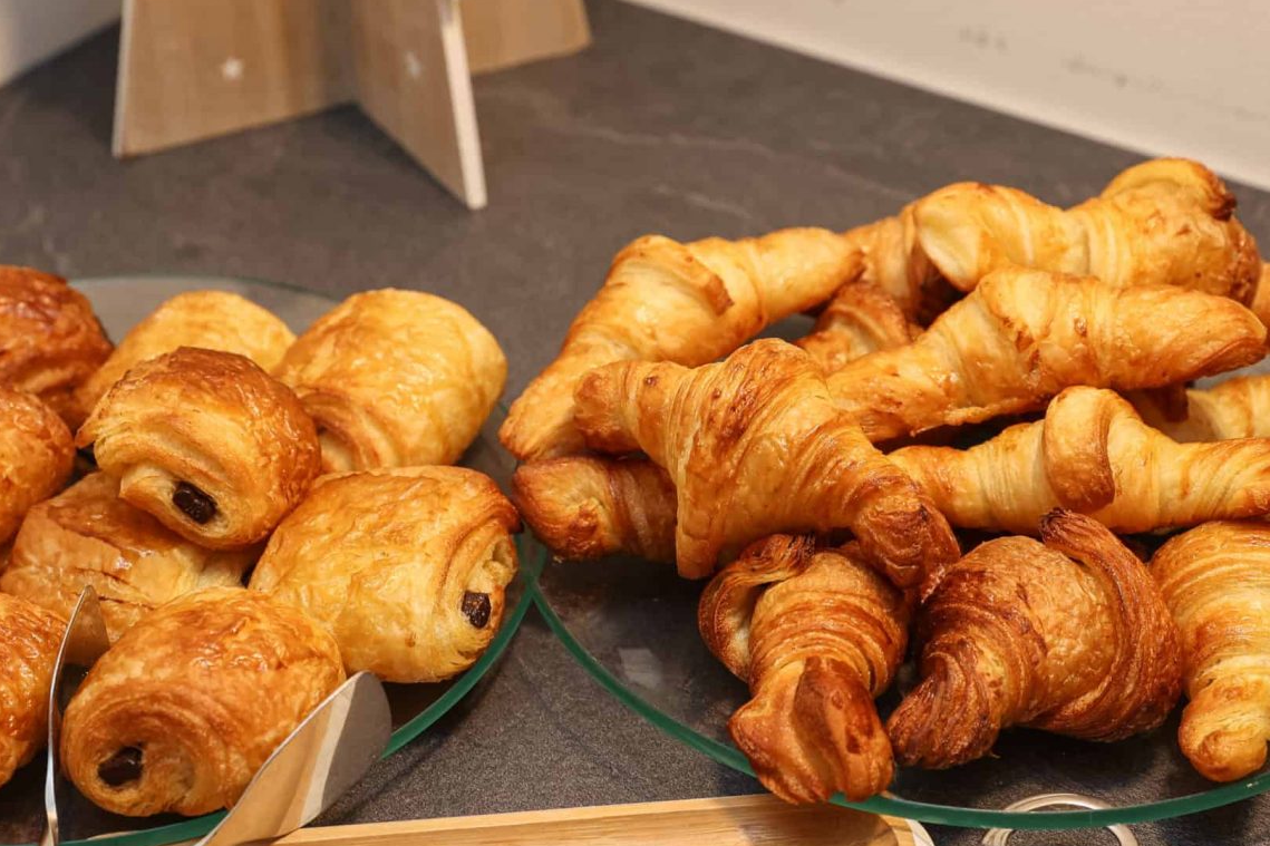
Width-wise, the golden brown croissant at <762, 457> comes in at 6.7 cm.
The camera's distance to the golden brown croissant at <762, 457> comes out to 68.7 cm.
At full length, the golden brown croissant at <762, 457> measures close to 11.5 cm.
